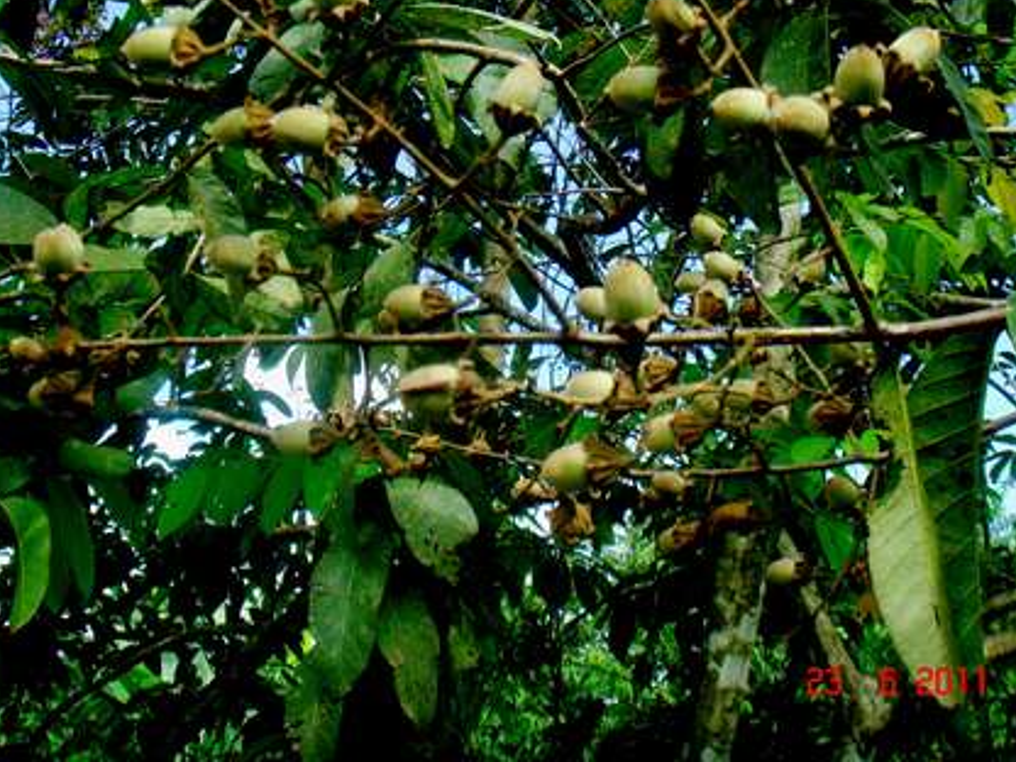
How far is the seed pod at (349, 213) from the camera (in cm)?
86.6
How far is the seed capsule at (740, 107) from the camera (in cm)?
74.1
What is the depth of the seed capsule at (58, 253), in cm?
88.2
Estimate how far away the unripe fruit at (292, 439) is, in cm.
92.8
